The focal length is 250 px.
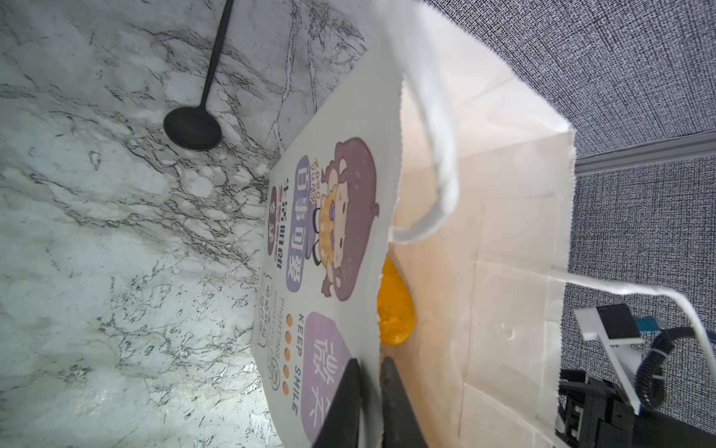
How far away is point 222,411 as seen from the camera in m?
0.282

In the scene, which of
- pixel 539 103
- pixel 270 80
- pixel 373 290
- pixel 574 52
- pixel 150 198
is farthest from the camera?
pixel 574 52

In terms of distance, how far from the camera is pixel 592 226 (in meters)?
0.662

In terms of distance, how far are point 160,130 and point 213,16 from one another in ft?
0.433

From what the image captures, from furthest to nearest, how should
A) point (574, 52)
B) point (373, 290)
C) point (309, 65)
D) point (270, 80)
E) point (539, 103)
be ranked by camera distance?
point (574, 52), point (309, 65), point (270, 80), point (539, 103), point (373, 290)

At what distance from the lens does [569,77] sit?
1.578 feet

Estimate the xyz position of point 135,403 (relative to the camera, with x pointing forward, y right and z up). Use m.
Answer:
(0.244, -0.227, -0.159)

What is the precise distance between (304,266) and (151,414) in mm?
254

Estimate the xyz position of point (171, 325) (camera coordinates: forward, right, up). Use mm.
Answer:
(257, -202, -93)

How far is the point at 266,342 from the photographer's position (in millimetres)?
224

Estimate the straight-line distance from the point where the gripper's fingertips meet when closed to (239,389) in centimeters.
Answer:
27.6

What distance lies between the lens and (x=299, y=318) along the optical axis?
151 mm

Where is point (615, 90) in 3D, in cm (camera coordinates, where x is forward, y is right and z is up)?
(48.7, 48.8, 25.4)

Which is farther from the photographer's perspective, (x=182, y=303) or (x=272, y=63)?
(x=272, y=63)

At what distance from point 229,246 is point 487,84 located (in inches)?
11.16

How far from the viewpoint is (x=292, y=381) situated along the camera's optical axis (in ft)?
0.512

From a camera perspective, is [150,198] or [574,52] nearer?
[150,198]

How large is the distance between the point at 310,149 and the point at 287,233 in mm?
66

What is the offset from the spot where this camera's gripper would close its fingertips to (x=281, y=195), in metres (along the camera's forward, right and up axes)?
(0.127, -0.074, 0.078)

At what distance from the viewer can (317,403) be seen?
0.121 meters

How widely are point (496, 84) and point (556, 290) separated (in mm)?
106

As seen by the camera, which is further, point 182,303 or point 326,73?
point 326,73

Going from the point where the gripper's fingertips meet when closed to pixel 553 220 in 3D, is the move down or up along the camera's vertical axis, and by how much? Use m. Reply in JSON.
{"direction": "up", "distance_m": 0.055}

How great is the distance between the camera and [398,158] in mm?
76

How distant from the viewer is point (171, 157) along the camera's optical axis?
256 millimetres

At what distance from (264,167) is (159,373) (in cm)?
23.0

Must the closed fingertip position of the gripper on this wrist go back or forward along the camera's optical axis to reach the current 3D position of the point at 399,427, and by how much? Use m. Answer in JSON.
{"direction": "back", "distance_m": 0.033}
